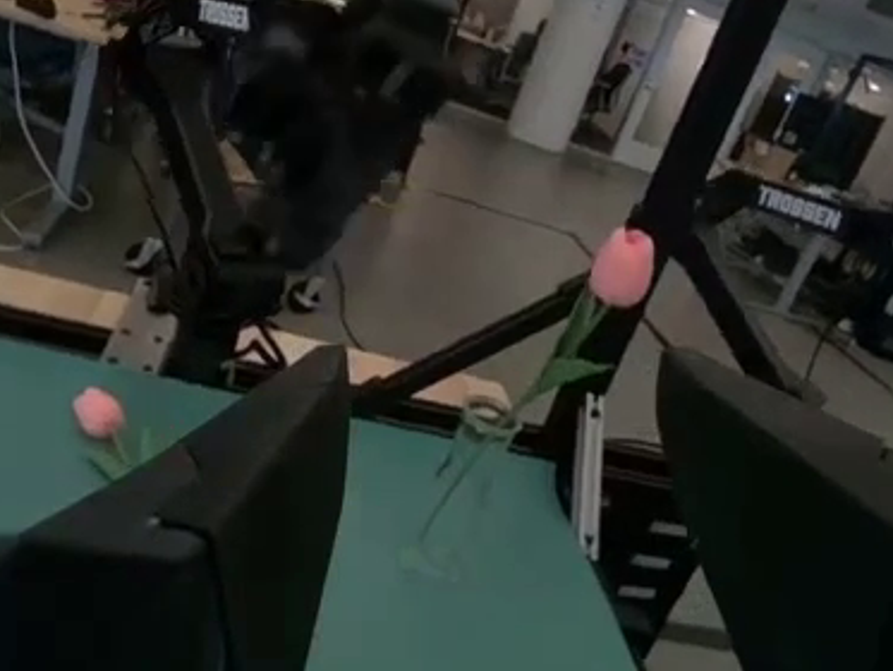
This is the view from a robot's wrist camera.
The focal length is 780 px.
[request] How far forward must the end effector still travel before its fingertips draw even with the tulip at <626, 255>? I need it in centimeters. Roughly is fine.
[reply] 33 cm
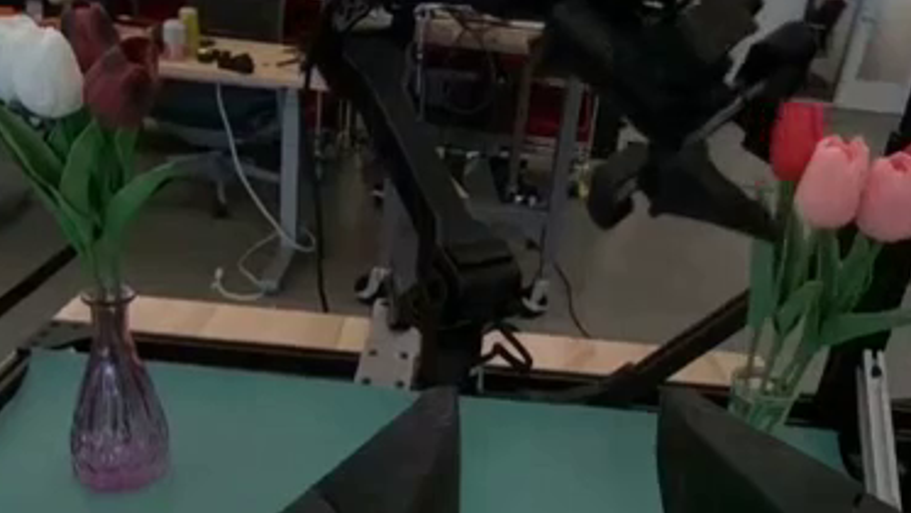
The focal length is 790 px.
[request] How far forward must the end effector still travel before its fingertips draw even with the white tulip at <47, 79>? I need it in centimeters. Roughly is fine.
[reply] 34 cm
